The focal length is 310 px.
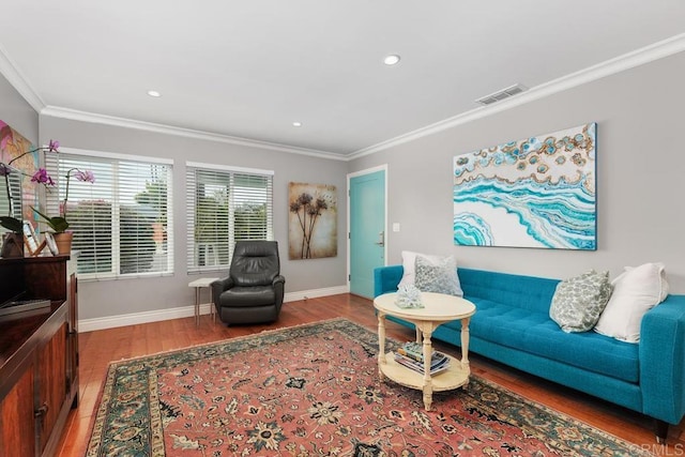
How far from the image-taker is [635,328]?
1935 mm

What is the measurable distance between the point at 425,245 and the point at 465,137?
1.42m

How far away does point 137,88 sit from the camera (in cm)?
283

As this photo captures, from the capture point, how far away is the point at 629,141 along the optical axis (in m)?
2.41

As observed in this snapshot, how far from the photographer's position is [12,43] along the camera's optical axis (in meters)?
2.14

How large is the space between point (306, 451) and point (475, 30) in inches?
108

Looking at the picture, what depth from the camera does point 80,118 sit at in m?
3.46

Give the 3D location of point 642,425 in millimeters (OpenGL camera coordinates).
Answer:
(1810, -1187, -1854)

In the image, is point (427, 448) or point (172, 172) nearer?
point (427, 448)

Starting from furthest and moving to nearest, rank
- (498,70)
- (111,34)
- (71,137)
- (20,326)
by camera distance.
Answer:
(71,137) > (498,70) > (111,34) > (20,326)

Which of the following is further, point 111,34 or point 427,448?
point 111,34

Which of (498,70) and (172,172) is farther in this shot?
(172,172)

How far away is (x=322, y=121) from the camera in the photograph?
12.3 feet

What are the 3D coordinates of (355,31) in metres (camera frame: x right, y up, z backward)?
(0.09, 1.30, -2.03)

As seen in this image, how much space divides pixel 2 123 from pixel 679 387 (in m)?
4.77

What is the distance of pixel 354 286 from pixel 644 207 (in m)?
3.86

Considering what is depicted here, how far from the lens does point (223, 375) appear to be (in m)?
2.47

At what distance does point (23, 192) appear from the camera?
2.65 meters

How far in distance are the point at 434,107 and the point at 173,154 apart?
10.7ft

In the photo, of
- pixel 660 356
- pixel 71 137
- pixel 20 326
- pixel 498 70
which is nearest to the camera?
pixel 20 326

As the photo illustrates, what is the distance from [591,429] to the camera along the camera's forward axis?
1.79 meters

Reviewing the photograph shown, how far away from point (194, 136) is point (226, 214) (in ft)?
3.68

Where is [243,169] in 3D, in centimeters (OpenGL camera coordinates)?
(-145, 86, -451)
